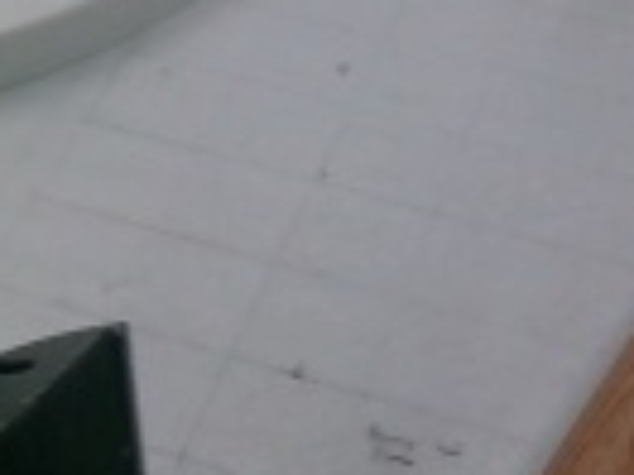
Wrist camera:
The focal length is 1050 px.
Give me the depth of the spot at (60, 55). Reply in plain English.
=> The spot at (60, 55) is at a depth of 22.1 cm.
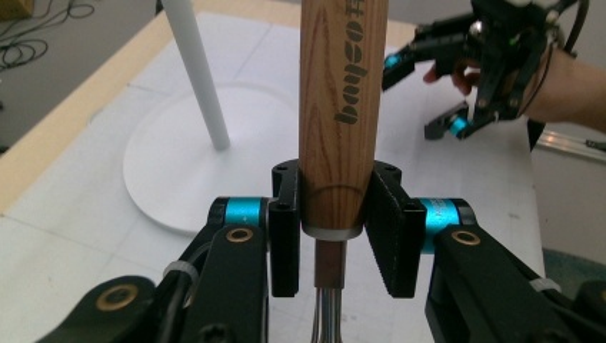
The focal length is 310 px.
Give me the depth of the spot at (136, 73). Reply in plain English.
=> The spot at (136, 73) is at a depth of 43.6 cm.
